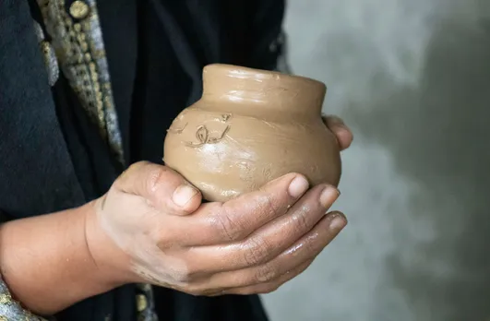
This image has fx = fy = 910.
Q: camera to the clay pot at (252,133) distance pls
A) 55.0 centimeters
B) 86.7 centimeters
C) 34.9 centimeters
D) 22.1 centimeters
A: A
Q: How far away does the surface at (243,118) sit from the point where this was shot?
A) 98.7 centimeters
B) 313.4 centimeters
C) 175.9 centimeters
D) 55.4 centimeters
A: D
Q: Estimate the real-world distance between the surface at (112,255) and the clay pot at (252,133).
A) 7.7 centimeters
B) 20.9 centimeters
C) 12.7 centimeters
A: C
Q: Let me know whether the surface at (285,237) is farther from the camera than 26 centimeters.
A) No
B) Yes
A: B
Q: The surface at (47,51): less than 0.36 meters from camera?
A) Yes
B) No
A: B
